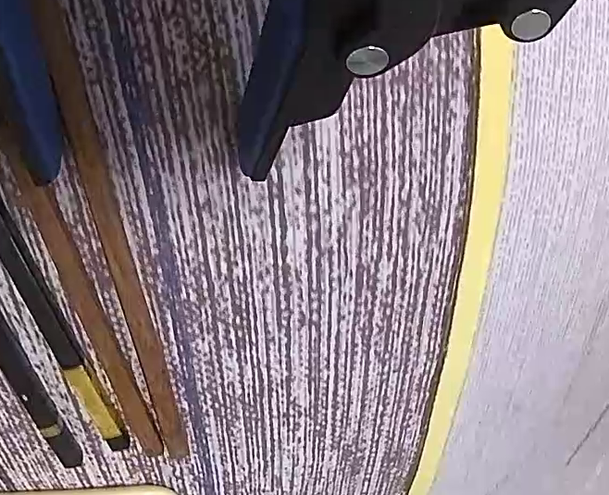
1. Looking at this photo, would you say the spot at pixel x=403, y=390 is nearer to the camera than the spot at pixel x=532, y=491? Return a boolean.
true
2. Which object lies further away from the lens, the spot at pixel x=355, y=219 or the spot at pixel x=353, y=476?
The spot at pixel x=353, y=476, it's more distant.
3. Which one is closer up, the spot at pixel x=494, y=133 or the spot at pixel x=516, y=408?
The spot at pixel x=494, y=133 is closest.
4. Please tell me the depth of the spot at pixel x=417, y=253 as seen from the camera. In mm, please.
Roughly 160 millimeters from the viewpoint.
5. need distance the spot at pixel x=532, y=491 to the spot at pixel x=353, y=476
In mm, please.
122 millimeters
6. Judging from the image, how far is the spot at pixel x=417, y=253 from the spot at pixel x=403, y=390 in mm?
Roughly 57 millimeters.
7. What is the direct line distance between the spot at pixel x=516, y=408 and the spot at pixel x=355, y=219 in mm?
About 122 millimeters.
